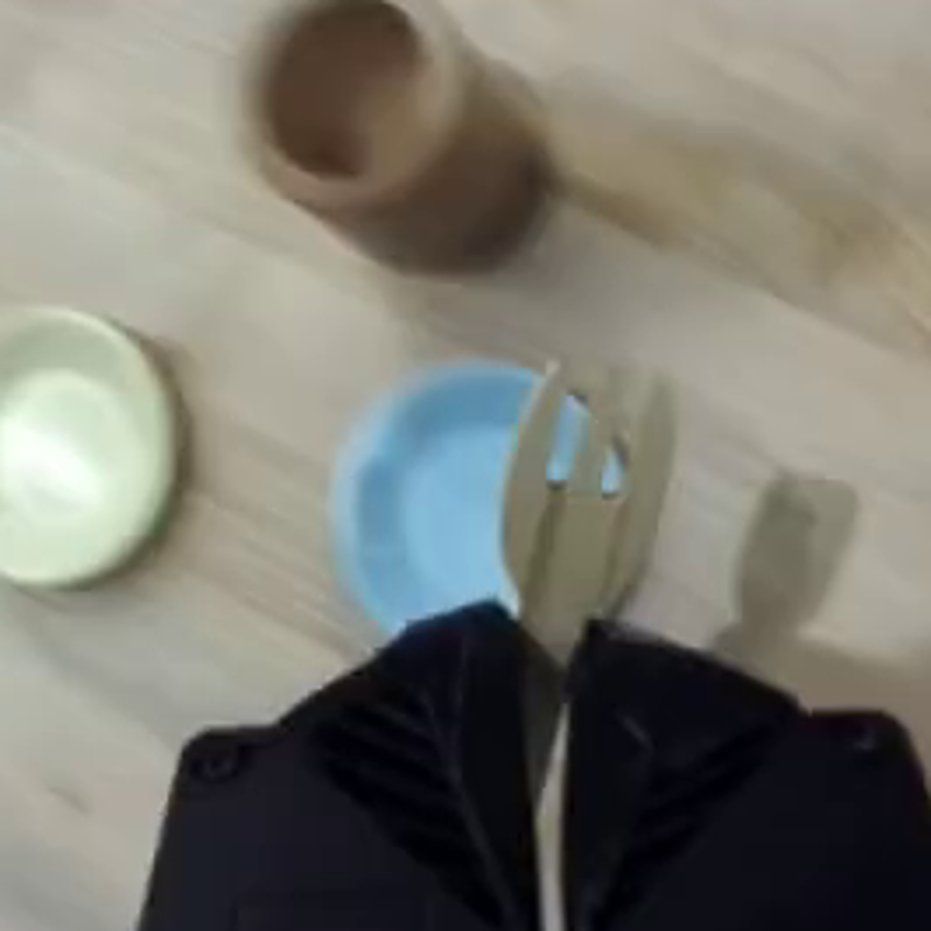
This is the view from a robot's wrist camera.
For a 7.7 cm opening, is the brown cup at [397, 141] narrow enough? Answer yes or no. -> yes
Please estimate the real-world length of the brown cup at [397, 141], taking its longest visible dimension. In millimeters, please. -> Somewhere around 81 mm.
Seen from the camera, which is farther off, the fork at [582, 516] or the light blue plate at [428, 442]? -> Looks like the light blue plate.
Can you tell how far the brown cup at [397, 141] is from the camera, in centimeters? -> It's roughly 32.1 cm from the lens.
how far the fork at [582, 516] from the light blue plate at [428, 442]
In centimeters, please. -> They're about 14.9 cm apart.
